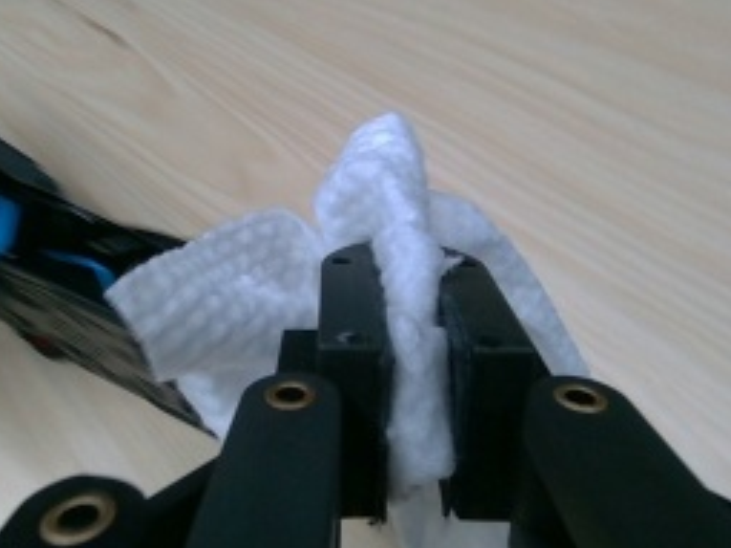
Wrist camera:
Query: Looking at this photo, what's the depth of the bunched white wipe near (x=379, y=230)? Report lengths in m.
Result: It's about 0.107 m away.
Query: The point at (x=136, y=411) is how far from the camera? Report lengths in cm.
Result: Close to 18.5 cm.
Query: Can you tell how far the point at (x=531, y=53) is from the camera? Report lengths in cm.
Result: It's 28.1 cm away.
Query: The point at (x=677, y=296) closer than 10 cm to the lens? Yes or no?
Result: No
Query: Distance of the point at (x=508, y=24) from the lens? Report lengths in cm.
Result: The camera is 29.7 cm from the point at (x=508, y=24).
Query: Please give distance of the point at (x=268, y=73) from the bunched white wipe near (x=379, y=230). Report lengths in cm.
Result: Somewhere around 20.9 cm.
